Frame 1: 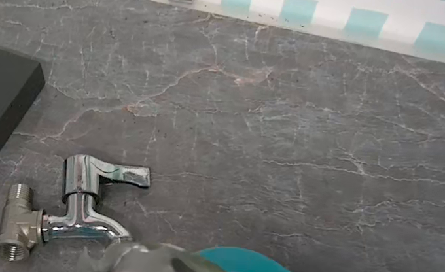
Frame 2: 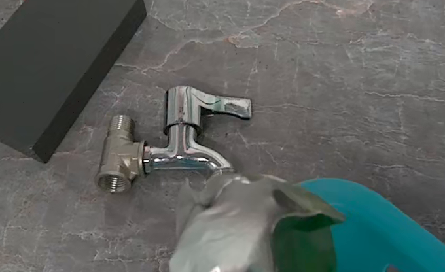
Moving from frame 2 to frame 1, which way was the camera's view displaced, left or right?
Right.
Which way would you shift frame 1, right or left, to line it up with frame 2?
Right.
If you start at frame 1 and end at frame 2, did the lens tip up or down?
Down.
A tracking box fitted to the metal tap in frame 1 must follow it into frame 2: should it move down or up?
Up.
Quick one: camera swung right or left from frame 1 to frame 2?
Left.
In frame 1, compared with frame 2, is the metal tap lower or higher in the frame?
Lower.
